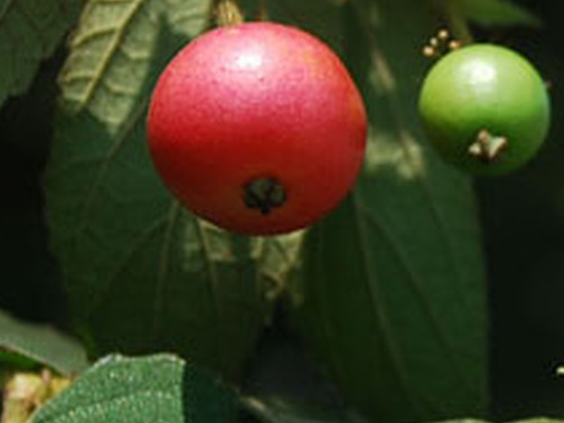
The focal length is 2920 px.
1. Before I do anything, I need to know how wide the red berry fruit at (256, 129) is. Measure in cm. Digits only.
1.3
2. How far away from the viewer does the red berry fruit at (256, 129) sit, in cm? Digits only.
17.0
